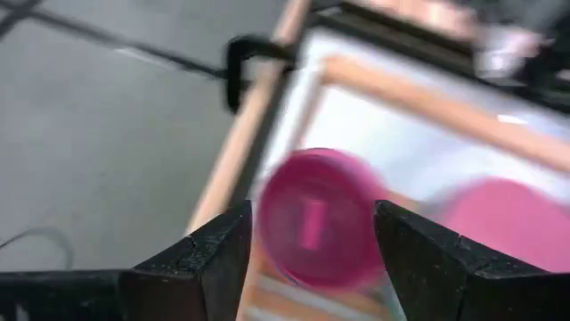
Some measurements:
> Current distance from fingertips to the magenta bowl near (312, 218)? Reply in plain English.
About 4.5 inches from the magenta bowl near (312, 218).
